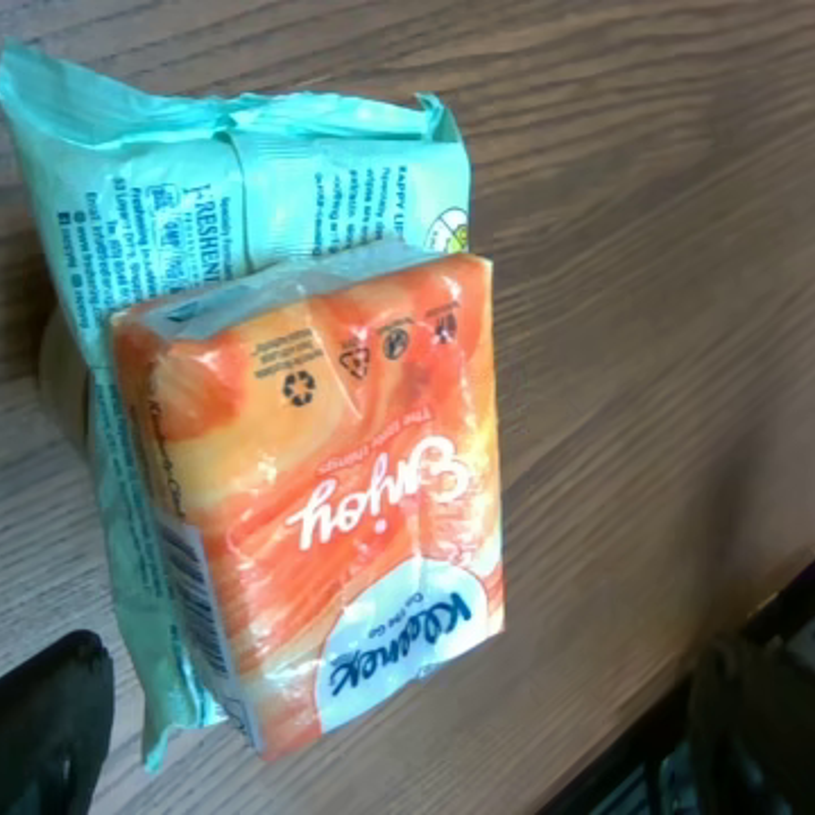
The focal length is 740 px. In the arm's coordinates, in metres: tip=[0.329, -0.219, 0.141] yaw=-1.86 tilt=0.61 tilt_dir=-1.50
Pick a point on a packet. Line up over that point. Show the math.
Packet: at (306, 374)
Where the gripper would land: (309, 604)
Gap right in the picture ≈ -0.003 m
Gap up in the picture ≈ 0.037 m
Picture right, in the arm's axes = (cos(yaw), sin(yaw)) = (cos(-1.86), sin(-1.86)) = (-0.285, -0.958)
Picture up, in the arm's axes = (-sin(yaw), cos(yaw)) = (0.958, -0.285)
Move = gap right × picture right + gap up × picture up = -0.003 × (-0.285, -0.958) + 0.037 × (0.958, -0.285) = (0.036, -0.008) m
Target = tip + move = (0.329, -0.219) + (0.036, -0.008) = (0.365, -0.227) m
Length of the move = √(0.036² + (-0.008)²) = 0.037 m
Lined up before moving (within 0.02 m)? 0.037 ≥ 0.02, so no
